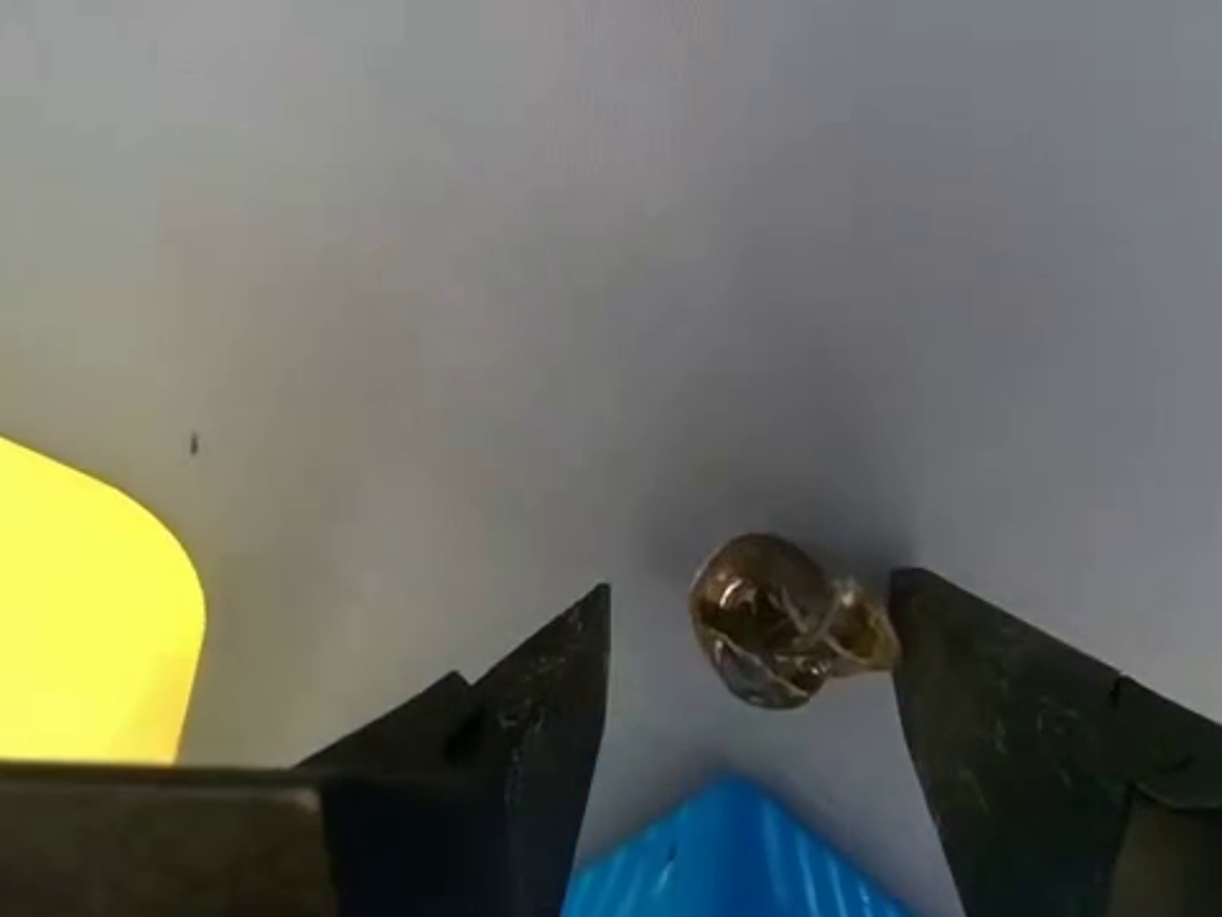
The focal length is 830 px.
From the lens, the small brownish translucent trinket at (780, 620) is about 4.2 inches away.
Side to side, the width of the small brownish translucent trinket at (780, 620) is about 0.9 inches.
